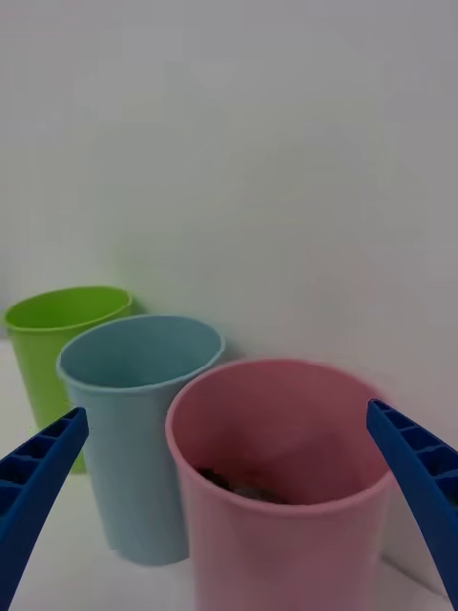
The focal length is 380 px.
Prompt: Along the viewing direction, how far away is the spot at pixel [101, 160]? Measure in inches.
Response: 20.5

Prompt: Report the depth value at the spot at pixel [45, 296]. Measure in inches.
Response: 21.7

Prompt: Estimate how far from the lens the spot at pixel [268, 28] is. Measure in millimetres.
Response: 312

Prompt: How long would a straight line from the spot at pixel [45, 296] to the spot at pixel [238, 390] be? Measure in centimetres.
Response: 35.9

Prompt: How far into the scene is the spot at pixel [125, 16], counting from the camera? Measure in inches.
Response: 16.3

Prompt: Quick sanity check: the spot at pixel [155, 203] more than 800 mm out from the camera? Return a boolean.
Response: False

